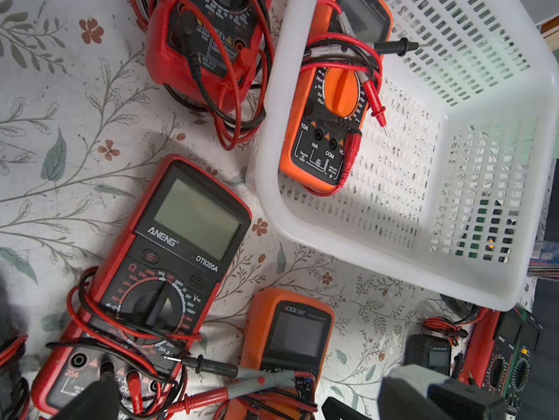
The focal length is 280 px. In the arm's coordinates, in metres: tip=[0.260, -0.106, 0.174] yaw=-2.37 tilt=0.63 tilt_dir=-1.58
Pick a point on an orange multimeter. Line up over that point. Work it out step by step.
Orange multimeter: at (290, 321)
Where the gripper would land: (166, 301)
Gap right in the image ≈ 0.109 m
Gap up in the image ≈ -0.029 m
Image right, in the arm's axes = (cos(yaw), sin(yaw)) = (cos(-2.37), sin(-2.37)) = (-0.717, -0.697)
Image up, in the arm's axes = (-sin(yaw), cos(yaw)) = (0.697, -0.717)
Move = gap right × image right + gap up × image up = 0.109 × (-0.717, -0.697) + (-0.029) × (0.697, -0.717) = (-0.098, -0.055) m
New position = tip + move = (0.260, -0.106) + (-0.098, -0.055) = (0.162, -0.161) m
Distance to move = √((-0.098)² + (-0.055)²) = 0.112 m
Lined up to begin with (within 0.02 m)? 0.112 ≥ 0.02, so no
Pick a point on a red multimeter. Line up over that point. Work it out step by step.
Red multimeter: at (157, 281)
Where the gripper would land: (166, 301)
Gap right in the image ≈ -0.007 m
Gap up in the image ≈ 0.015 m
Image right, in the arm's axes = (cos(yaw), sin(yaw)) = (cos(-2.37), sin(-2.37)) = (-0.717, -0.697)
Image up, in the arm's axes = (-sin(yaw), cos(yaw)) = (0.697, -0.717)
Move = gap right × image right + gap up × image up = -0.007 × (-0.717, -0.697) + 0.015 × (0.697, -0.717) = (0.015, -0.006) m
New position = tip + move = (0.260, -0.106) + (0.015, -0.006) = (0.275, -0.112) m
Distance to move = √(0.015² + (-0.006)²) = 0.016 m
Lined up to begin with (within 0.02 m)? 0.016 < 0.02, so yes
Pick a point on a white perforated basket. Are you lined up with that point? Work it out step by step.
White perforated basket: at (432, 216)
Where the gripper would land: (166, 301)
Gap right in the image ≈ 0.353 m
Gap up in the image ≈ 0.059 m
Image right, in the arm's axes = (cos(yaw), sin(yaw)) = (cos(-2.37), sin(-2.37)) = (-0.717, -0.697)
Image up, in the arm's axes = (-sin(yaw), cos(yaw)) = (0.697, -0.717)
Move = gap right × image right + gap up × image up = 0.353 × (-0.717, -0.697) + 0.059 × (0.697, -0.717) = (-0.212, -0.288) m
New position = tip + move = (0.260, -0.106) + (-0.212, -0.288) = (0.048, -0.394) m
Distance to move = √((-0.212)² + (-0.288)²) = 0.358 m
Lined up (within 0.02 m)? 0.358 ≥ 0.02, so no
